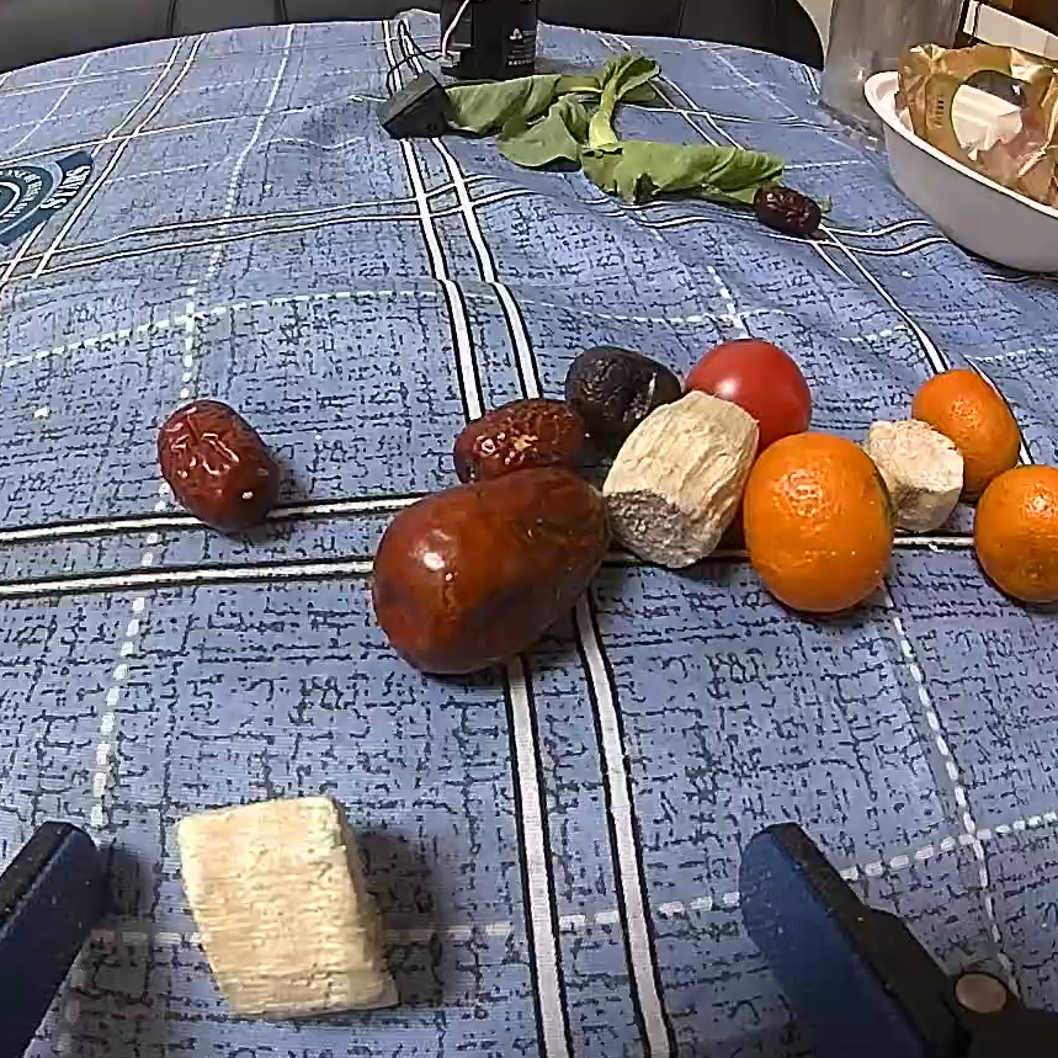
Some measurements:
Query: The big red date or the pale yam chunk, which is larger in reality?
Result: The big red date
Query: Horizontal direction for moving the tomato located at (749, 384) to the big red date? (left/right)
Result: Left
Query: Should the pale yam chunk go down or up in the frame in order to reach the tomato located at (749, 384)?
Result: Up
Query: Where is the tomato located at (749, 384) relative to the pale yam chunk in the image, left or right?
Result: Right
Query: Toward the tomato located at (749, 384): does the pale yam chunk go closer to the camera or farther from the camera?
Result: Farther
Query: With the big red date as the reference, is the pale yam chunk down or up on screen?
Result: Down
